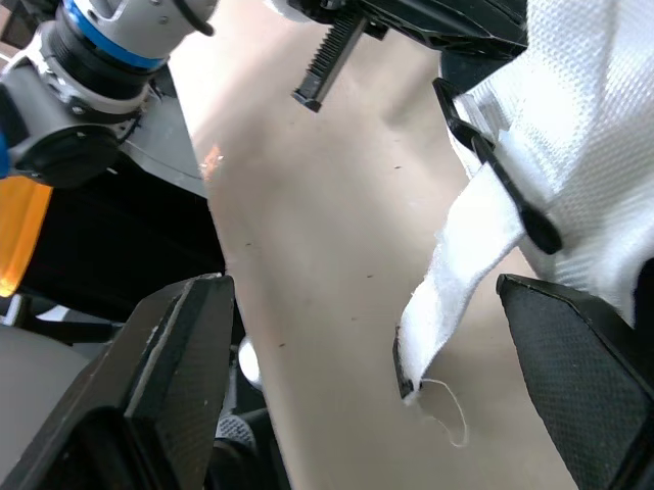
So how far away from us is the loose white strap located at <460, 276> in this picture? 10 centimetres
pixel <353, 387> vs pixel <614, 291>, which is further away pixel <353, 387>
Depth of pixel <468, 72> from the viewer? 13 centimetres
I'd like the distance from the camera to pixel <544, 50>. 8 centimetres
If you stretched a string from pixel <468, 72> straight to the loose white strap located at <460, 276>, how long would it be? 7 centimetres
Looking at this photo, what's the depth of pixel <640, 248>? 7 centimetres
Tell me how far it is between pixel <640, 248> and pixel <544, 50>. 4 centimetres
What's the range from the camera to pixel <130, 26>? 20 centimetres
